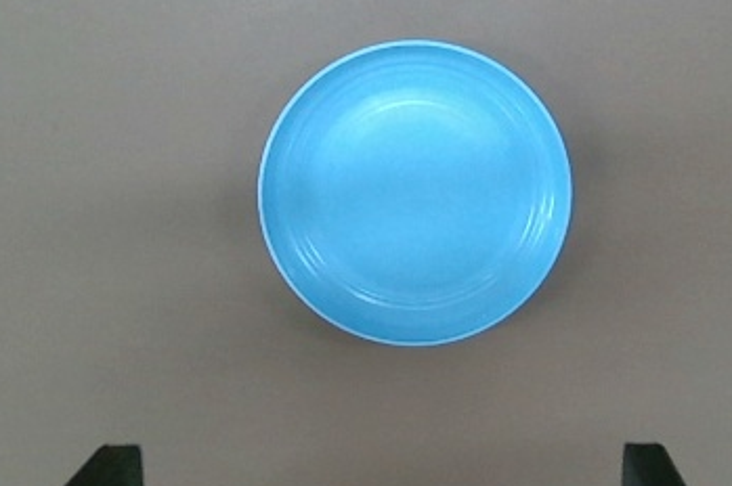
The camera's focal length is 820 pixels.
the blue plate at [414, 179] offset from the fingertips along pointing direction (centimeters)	36.9
